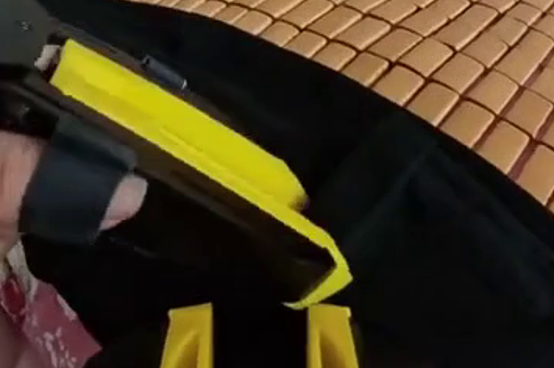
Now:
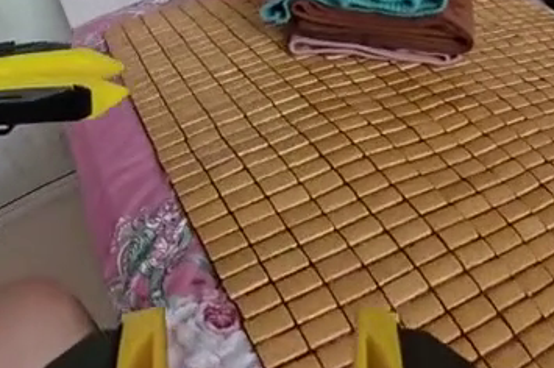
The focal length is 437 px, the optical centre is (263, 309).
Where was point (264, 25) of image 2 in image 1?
out of view
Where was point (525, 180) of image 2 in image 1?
out of view
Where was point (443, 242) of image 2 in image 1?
out of view
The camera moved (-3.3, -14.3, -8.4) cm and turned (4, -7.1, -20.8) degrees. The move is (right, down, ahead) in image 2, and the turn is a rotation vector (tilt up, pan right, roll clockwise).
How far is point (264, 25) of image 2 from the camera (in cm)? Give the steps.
Same point in image 1: out of view, so can't triangulate
Depth ≈ 62.7 cm
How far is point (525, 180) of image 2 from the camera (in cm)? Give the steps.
Same point in image 1: out of view, so can't triangulate
Depth ≈ 41.1 cm
